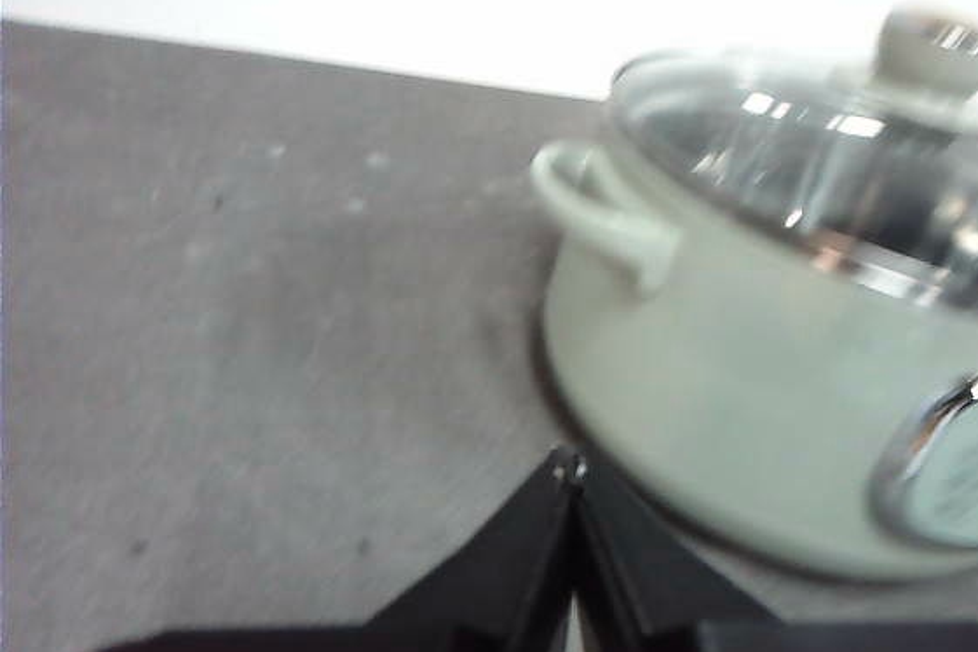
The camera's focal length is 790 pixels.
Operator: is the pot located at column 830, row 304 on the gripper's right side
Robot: Yep
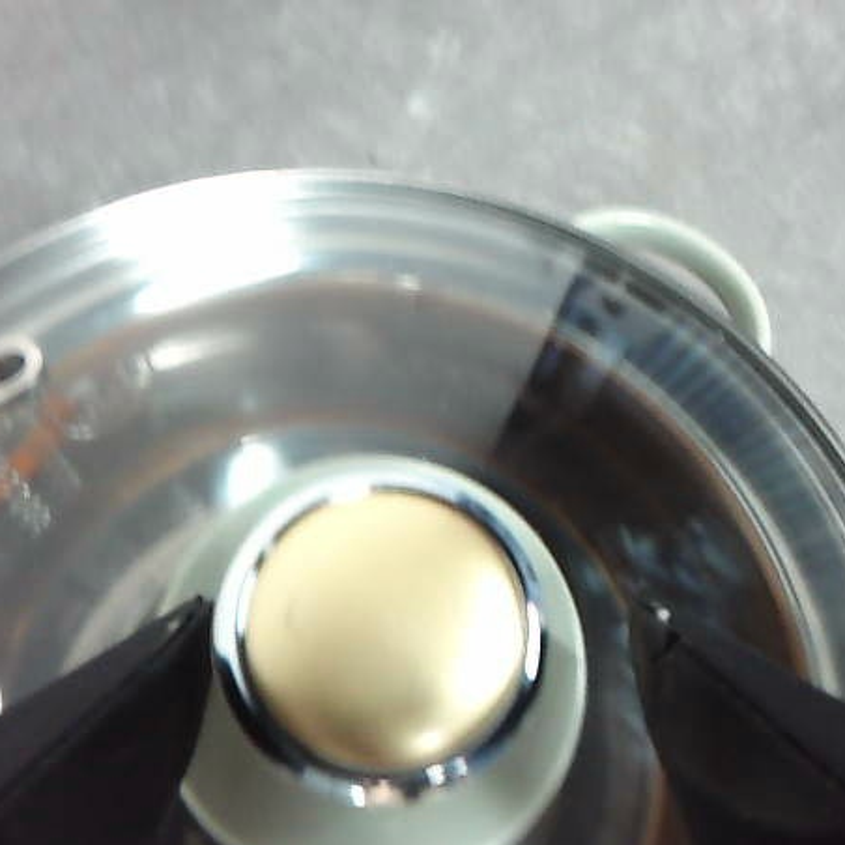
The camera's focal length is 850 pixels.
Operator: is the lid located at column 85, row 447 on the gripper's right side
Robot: Nope
